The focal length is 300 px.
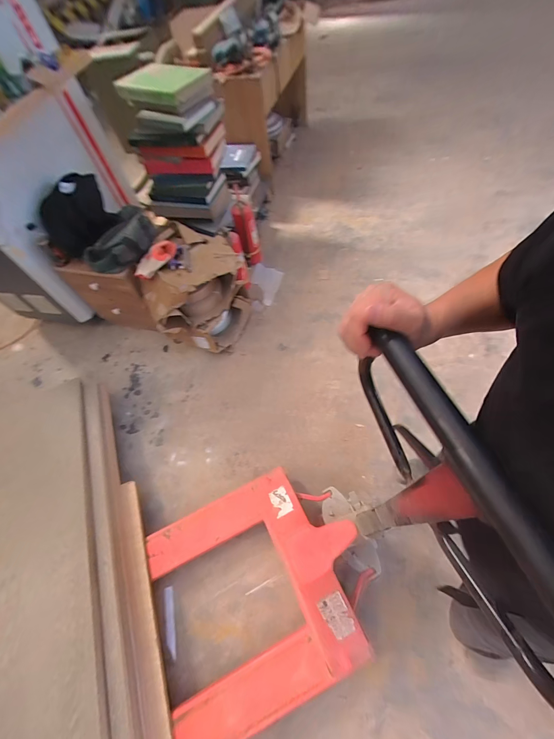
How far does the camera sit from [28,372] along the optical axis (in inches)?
68.30

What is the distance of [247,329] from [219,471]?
2.611 ft

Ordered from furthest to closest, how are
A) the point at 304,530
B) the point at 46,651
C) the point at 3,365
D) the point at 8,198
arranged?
the point at 3,365 > the point at 8,198 > the point at 46,651 > the point at 304,530

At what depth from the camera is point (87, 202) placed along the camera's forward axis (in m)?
1.323

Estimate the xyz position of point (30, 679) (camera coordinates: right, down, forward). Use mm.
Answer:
(-760, 958, 930)

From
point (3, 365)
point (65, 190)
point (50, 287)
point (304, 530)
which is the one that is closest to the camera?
point (304, 530)

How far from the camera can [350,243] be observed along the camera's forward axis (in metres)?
2.076

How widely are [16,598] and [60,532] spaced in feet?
0.687

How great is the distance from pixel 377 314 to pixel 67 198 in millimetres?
1555

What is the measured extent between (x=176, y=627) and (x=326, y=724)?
0.601 metres

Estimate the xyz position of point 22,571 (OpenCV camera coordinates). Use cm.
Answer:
(-89.8, 71.5, 106.4)

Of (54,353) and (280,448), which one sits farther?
(54,353)

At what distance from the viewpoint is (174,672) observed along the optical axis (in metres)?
1.077

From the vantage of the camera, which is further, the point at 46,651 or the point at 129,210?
the point at 129,210

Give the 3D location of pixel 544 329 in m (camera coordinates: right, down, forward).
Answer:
(0.213, -0.032, 0.240)

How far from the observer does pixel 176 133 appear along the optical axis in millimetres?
1305

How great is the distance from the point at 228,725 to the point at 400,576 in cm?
73.0

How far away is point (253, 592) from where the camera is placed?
118.8 centimetres

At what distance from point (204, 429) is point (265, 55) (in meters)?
1.910

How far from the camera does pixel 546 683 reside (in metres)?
0.282

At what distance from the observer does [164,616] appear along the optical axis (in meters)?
1.175

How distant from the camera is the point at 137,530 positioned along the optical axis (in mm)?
1204

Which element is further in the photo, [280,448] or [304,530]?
[280,448]
